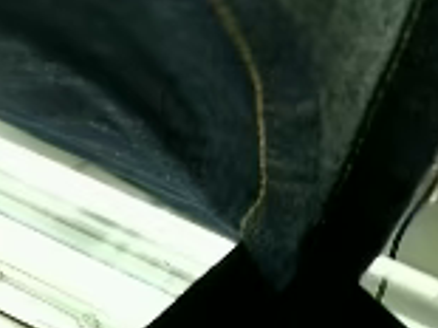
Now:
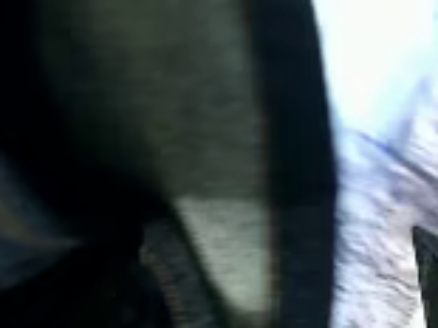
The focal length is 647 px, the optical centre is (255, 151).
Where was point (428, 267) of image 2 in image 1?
on the gripper
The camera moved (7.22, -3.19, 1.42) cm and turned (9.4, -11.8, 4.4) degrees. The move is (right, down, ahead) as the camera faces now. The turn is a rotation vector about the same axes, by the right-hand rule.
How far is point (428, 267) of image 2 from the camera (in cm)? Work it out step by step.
In image 1: it moves with the camera, so can't triangulate
Depth by eye ≈ 15.6 cm
